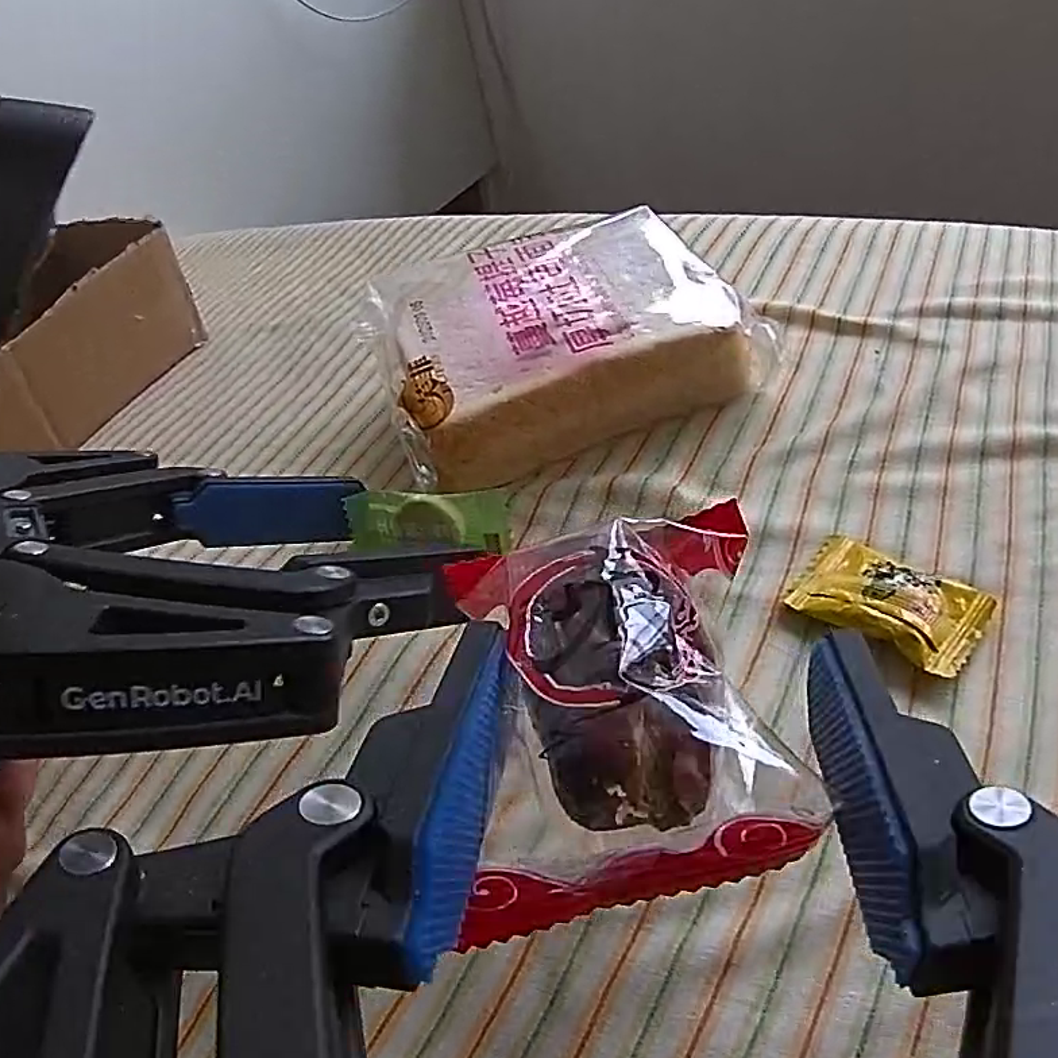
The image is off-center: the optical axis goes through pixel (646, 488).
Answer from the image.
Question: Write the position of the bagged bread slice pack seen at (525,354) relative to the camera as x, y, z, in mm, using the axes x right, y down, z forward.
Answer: -37, -24, 239

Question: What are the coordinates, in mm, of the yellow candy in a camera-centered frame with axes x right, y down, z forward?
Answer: 47, 35, 188

